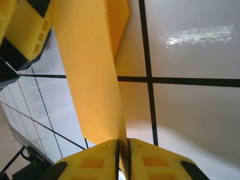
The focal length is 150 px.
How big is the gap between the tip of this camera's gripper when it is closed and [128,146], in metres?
0.01

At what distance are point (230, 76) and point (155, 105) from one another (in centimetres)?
4.6

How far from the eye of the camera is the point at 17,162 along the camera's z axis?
618 mm

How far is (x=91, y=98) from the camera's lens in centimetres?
13.6

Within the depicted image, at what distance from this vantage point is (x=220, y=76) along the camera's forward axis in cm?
7.0

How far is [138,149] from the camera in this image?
0.07 m

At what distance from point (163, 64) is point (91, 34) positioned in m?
0.06

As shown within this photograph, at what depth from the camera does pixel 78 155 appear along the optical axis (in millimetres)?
69

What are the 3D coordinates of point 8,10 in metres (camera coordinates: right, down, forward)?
(-0.064, -0.047, 0.085)

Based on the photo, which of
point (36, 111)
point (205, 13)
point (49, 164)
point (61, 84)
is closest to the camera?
point (205, 13)

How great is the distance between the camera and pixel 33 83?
24.1cm

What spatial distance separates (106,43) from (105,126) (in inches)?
2.80

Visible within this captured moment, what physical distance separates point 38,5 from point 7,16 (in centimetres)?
4.4

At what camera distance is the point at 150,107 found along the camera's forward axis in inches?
4.09

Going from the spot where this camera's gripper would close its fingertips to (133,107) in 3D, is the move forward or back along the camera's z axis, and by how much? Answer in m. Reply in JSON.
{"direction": "forward", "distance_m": 0.021}

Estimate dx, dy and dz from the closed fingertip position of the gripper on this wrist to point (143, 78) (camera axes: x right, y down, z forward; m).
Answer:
(0.014, -0.043, 0.006)

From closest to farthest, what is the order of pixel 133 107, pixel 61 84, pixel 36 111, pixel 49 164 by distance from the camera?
pixel 133 107 → pixel 61 84 → pixel 36 111 → pixel 49 164

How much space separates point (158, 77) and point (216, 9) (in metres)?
0.04

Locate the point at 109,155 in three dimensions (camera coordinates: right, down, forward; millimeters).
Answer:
(-5, 29, 68)

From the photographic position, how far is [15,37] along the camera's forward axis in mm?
126

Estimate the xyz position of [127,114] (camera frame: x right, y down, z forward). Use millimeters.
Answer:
(6, 18, 122)

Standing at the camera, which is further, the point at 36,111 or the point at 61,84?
the point at 36,111

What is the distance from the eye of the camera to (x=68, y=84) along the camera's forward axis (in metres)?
0.16

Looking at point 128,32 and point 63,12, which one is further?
point 63,12

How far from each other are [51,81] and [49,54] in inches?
1.43

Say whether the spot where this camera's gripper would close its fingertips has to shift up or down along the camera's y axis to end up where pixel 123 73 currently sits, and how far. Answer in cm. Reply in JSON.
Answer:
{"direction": "up", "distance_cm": 4.8}

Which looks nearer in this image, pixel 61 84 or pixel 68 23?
pixel 68 23
